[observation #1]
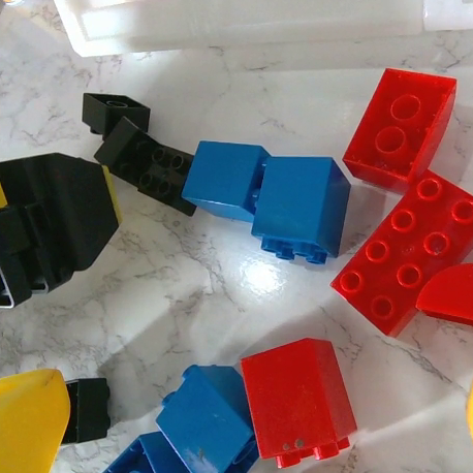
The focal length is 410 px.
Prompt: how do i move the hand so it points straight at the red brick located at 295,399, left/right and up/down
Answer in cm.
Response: 1.1 centimeters right, 4.8 centimeters down

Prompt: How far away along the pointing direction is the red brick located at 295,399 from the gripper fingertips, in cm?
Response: About 4.5 centimeters

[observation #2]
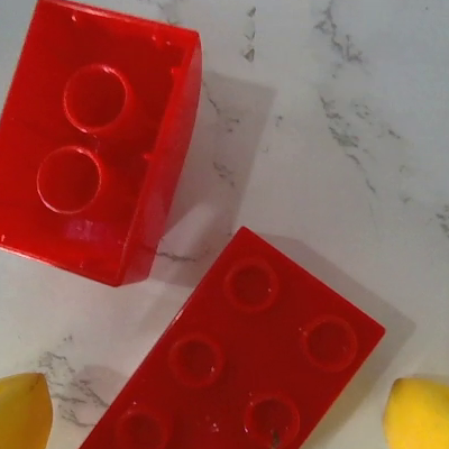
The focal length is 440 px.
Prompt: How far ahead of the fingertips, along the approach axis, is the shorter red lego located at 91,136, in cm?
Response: About 1.3 centimeters

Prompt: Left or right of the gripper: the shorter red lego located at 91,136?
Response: Left

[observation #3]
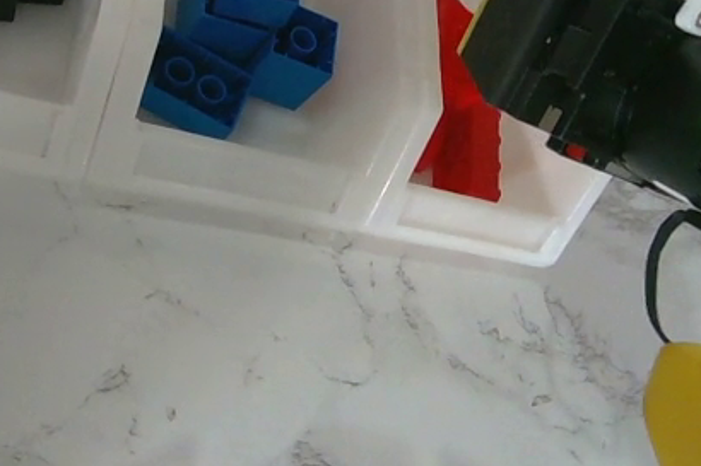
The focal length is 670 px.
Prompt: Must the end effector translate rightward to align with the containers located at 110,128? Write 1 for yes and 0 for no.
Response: 0

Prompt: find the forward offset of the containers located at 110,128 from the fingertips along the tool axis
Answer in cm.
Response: About 15.0 centimeters

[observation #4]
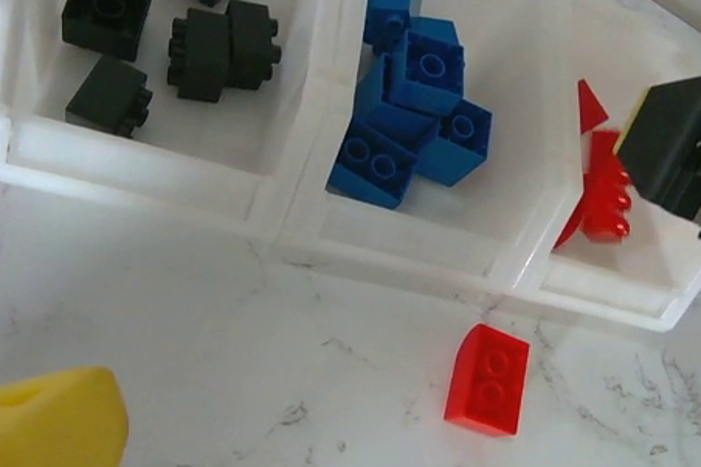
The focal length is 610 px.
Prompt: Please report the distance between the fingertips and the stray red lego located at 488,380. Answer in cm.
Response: About 21.6 centimeters

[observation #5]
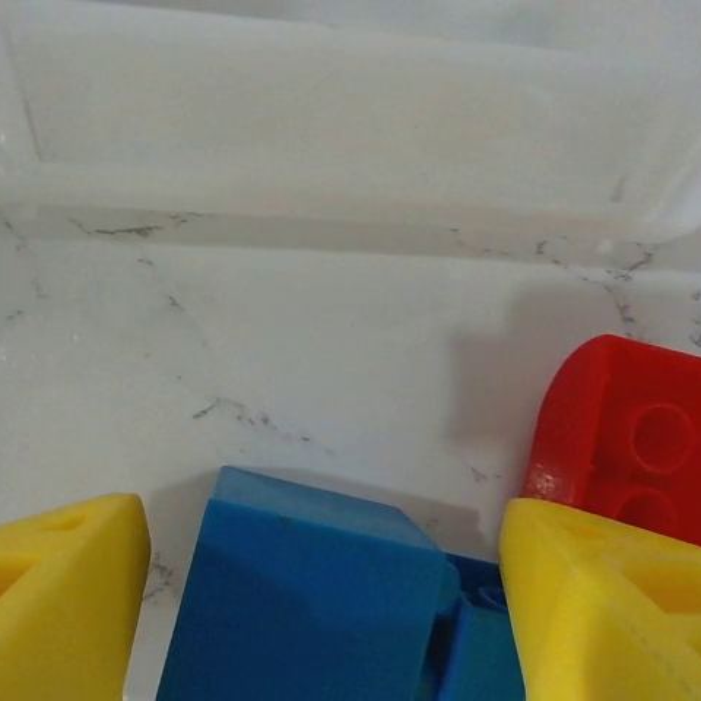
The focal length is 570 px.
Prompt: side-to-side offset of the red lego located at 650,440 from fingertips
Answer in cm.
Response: 5.9 centimeters right

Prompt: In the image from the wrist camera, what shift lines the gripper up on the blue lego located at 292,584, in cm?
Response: 0.5 centimeters left, 0.1 centimeters down

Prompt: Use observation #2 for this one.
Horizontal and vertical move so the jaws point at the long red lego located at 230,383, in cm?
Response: 0.2 centimeters right, 1.6 centimeters up

